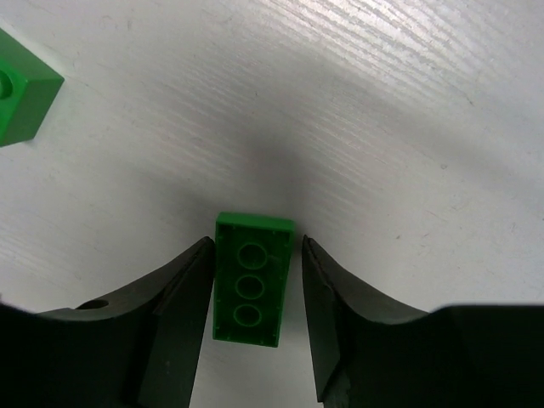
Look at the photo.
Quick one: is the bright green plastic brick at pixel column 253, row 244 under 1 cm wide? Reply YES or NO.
NO
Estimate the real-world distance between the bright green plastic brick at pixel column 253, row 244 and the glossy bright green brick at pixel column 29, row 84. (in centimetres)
9.8 cm
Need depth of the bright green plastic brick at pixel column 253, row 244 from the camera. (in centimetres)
13.7 cm
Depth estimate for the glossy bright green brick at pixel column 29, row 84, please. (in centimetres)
11.3 cm
